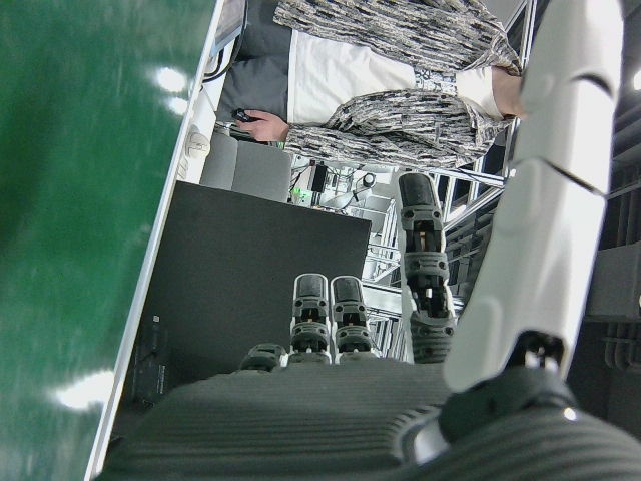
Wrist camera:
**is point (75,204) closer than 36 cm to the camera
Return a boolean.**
true

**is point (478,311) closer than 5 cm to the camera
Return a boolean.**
false

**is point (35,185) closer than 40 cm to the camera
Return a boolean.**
true

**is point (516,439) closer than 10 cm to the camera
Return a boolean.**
true

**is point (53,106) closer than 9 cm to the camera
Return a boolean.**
false

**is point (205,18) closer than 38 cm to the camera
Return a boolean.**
true

